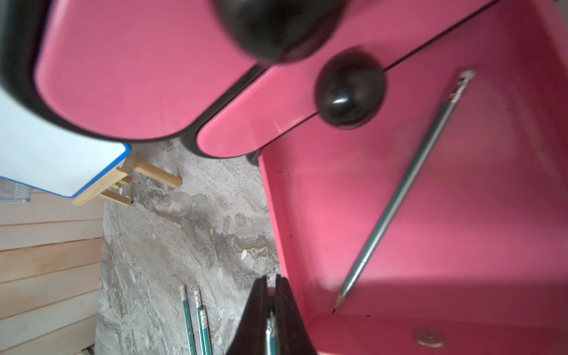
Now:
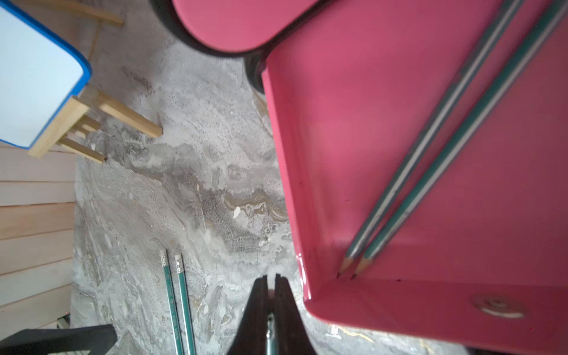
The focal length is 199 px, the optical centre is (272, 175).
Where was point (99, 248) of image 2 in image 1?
[124, 282]
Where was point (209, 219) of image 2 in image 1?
[221, 259]
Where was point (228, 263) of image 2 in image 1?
[238, 298]
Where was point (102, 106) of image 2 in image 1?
[135, 169]
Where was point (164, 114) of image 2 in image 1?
[183, 168]
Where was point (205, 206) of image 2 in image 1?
[218, 248]
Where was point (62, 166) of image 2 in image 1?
[92, 206]
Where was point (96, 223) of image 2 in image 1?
[122, 259]
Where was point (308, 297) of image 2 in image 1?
hidden
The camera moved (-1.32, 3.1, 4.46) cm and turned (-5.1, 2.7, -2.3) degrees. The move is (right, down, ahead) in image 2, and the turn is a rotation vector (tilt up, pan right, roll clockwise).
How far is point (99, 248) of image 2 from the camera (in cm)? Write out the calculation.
Match in image 1: (124, 282)
Lens distortion: small, but non-square pixels can throw off triangulation
Depth ≈ 37.0 cm
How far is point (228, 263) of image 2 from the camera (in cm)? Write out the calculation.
Match in image 1: (238, 298)
Lens distortion: small, but non-square pixels can throw off triangulation
Depth ≈ 20.4 cm
